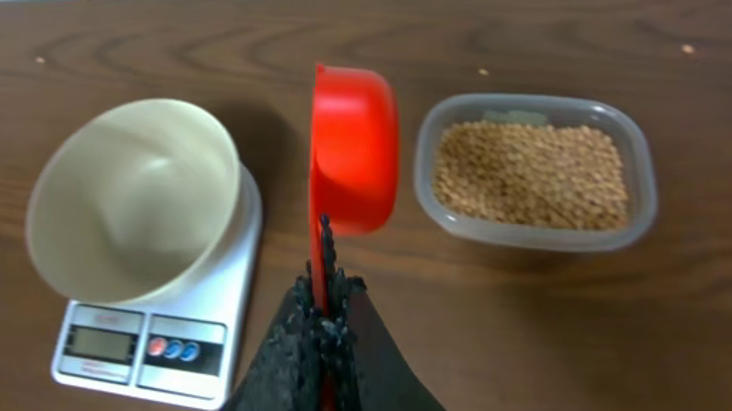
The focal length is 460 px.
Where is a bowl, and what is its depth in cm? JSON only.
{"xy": [538, 110], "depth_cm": 36.4}
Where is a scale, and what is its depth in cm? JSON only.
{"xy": [151, 351], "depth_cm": 36.9}
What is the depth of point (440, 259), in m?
0.386
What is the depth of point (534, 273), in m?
0.368
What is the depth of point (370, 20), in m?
0.528
